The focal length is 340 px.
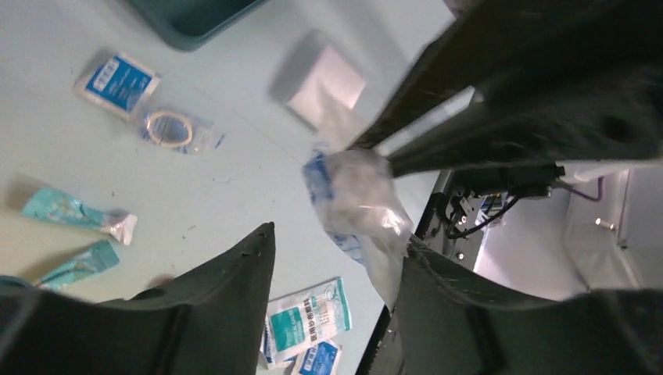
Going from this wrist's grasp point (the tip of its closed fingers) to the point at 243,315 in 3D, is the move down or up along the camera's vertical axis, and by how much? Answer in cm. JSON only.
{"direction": "down", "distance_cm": 1.8}

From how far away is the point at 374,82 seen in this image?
46.2 centimetres

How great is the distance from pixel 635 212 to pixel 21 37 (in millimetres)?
937

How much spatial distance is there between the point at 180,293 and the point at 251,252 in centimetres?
3.5

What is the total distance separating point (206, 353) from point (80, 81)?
29.3cm

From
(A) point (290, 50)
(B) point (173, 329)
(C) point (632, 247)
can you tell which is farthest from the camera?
(C) point (632, 247)

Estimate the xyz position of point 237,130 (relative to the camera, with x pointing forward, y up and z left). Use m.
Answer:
(0.340, 0.058, 0.098)

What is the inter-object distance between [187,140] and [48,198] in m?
0.109

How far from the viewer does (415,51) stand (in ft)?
1.712

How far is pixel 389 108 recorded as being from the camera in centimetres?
13.3

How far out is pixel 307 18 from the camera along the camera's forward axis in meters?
0.410

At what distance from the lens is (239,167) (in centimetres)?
33.6

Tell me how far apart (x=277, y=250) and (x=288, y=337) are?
0.086 meters

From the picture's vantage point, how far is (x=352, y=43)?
0.447 meters

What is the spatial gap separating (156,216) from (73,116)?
101 millimetres

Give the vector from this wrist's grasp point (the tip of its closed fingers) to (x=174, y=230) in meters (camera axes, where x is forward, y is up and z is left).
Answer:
(0.145, -0.019, 0.138)

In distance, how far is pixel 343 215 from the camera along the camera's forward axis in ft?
0.372

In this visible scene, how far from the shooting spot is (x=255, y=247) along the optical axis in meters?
0.112

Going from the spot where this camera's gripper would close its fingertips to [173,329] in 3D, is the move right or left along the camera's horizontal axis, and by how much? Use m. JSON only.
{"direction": "left", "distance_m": 0.025}

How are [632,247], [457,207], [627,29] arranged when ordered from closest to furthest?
[627,29]
[457,207]
[632,247]

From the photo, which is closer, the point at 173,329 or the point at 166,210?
the point at 173,329

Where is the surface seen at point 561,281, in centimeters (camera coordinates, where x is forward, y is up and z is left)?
(68.9, -19.4, -47.1)

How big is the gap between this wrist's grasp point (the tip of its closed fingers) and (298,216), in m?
0.221

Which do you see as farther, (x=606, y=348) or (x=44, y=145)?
(x=44, y=145)

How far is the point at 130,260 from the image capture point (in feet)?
0.894

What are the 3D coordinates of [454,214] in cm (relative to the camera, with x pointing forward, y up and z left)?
(50.6, -4.0, -18.2)

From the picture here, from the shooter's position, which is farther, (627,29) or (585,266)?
(585,266)
